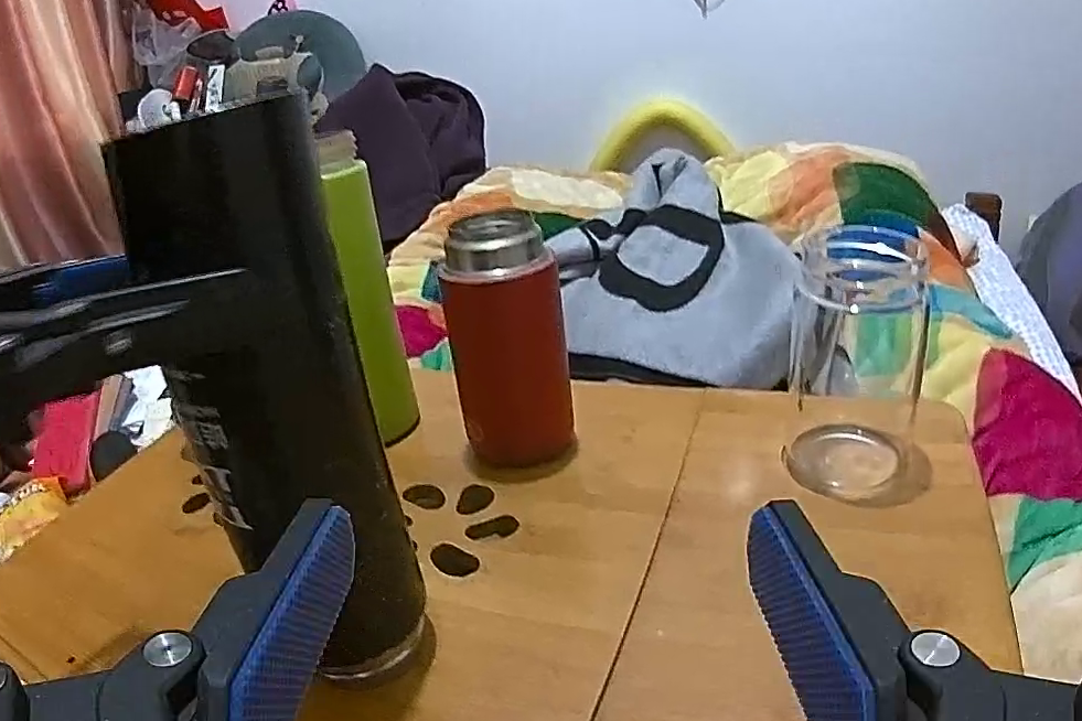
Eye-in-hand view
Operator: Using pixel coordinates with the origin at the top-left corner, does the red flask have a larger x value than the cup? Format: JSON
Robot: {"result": "yes"}
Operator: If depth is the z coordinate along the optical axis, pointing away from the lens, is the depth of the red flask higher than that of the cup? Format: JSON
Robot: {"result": "yes"}
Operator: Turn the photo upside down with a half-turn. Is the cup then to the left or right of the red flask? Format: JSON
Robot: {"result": "right"}
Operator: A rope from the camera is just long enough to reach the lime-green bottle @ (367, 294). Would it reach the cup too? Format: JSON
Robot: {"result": "yes"}
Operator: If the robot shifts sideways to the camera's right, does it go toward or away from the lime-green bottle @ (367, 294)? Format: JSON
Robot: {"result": "away from"}
